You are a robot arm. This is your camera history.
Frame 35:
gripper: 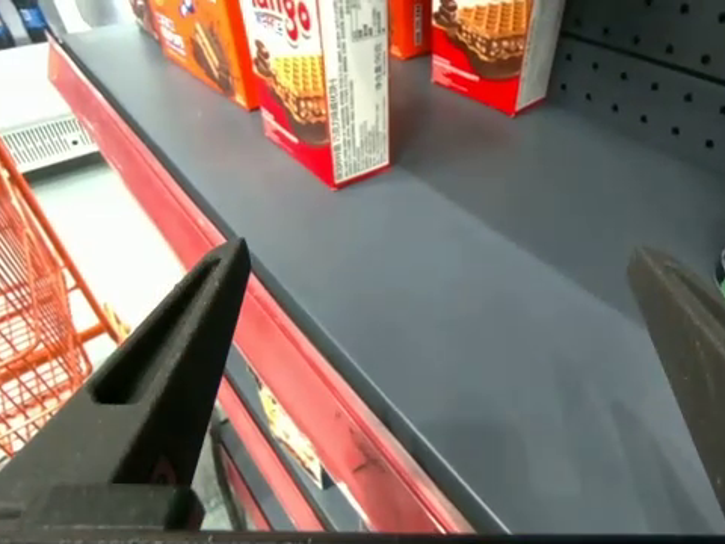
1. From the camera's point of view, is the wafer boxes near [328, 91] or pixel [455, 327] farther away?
wafer boxes near [328, 91]
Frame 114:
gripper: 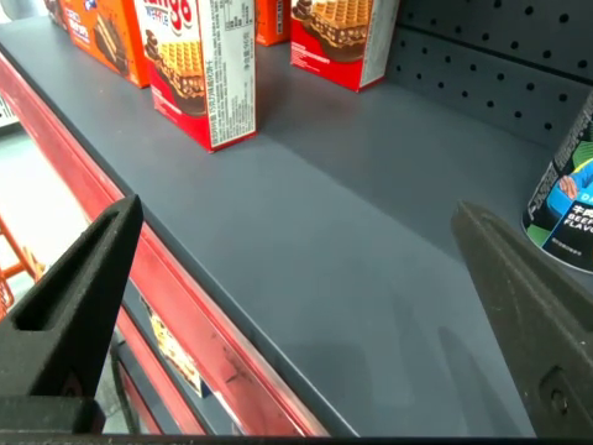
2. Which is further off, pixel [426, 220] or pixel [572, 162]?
pixel [426, 220]
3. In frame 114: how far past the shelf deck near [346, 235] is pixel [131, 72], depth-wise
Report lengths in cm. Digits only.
14.6
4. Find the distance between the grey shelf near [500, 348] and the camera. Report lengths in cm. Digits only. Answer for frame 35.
23.4
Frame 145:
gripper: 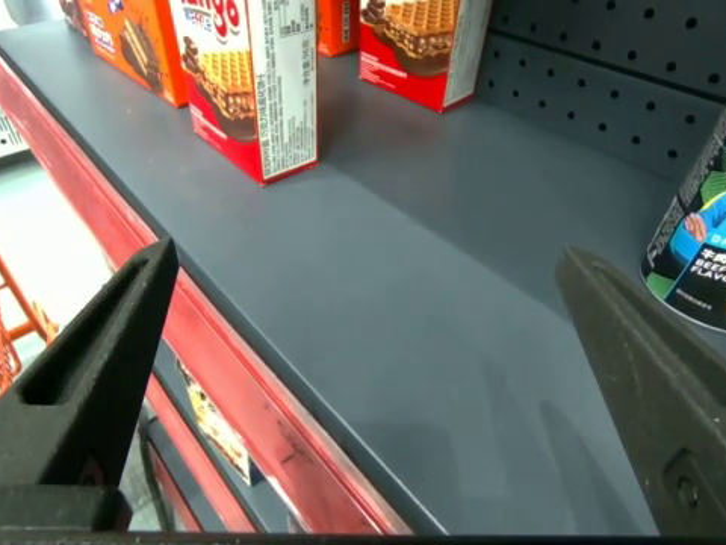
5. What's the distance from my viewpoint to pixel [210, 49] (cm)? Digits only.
31.0
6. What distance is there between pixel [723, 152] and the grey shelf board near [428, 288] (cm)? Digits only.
14.6
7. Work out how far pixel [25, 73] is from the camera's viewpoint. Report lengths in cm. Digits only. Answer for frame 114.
43.3
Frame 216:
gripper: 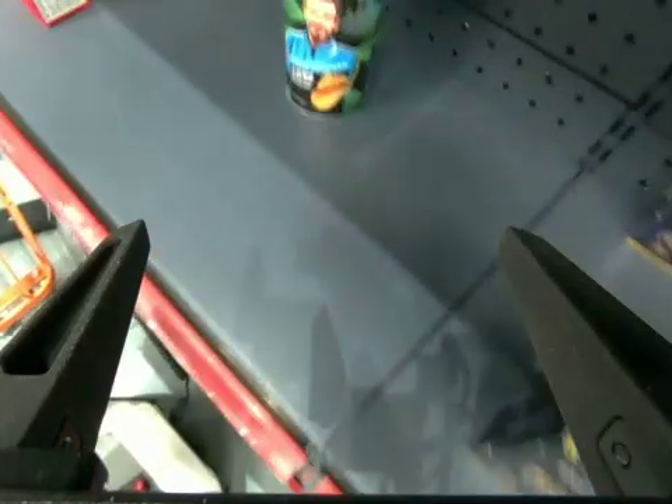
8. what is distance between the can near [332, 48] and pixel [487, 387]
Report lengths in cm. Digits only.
24.6
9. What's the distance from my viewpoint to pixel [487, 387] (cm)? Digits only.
30.6
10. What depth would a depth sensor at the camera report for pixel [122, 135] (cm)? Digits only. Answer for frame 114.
34.7
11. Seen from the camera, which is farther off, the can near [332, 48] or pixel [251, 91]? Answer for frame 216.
pixel [251, 91]
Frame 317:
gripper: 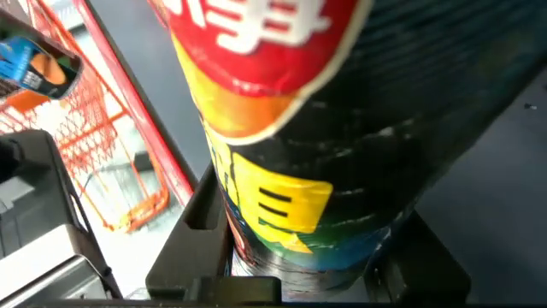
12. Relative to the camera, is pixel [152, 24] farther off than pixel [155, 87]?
yes
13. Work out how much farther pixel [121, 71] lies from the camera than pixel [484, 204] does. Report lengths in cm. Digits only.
11.7
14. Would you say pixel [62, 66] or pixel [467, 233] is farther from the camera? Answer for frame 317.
pixel [62, 66]
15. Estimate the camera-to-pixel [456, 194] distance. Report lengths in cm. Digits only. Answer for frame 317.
25.4
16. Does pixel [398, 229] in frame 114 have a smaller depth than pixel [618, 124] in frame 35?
yes
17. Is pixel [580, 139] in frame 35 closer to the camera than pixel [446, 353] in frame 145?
no
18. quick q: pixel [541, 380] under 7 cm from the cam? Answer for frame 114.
no
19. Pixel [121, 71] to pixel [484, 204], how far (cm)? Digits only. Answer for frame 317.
43.3
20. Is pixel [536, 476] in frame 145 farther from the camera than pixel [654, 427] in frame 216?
yes
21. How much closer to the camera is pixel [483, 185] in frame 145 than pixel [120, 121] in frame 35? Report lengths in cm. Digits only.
7.7
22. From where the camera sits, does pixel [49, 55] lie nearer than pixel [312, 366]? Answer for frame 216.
no
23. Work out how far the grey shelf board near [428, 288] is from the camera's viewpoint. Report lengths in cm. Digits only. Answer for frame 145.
26.9
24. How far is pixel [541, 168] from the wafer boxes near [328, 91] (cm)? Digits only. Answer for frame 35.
16.1
